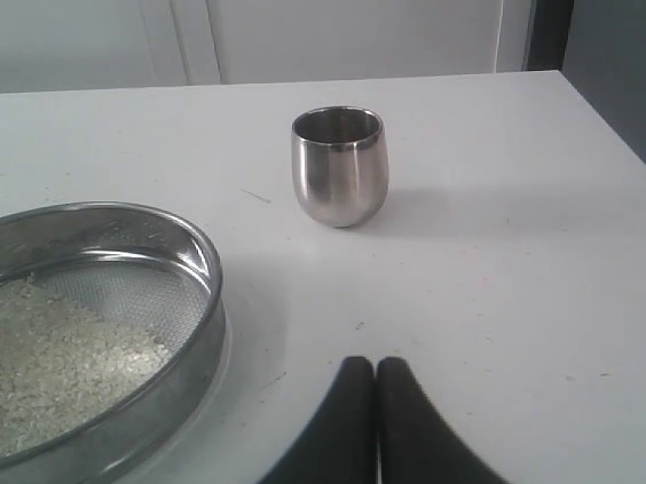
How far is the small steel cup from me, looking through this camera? It's about 0.389 m away.
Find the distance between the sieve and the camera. Around 0.403 m.
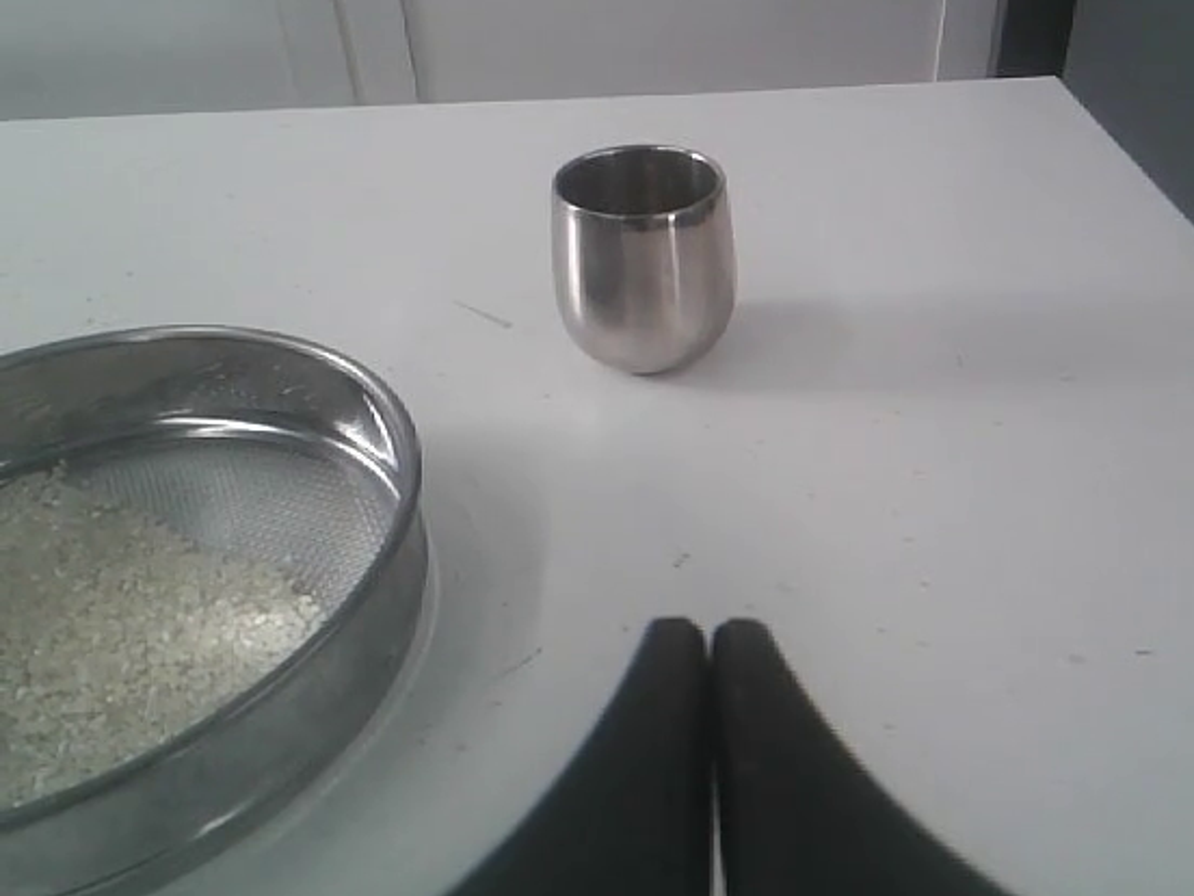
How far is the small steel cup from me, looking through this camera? It's about 0.403 m away.
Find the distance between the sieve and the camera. Around 0.401 m.
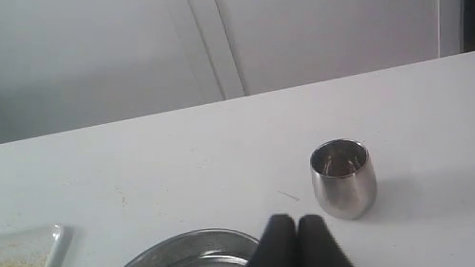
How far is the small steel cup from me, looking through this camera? It's about 0.509 m away.
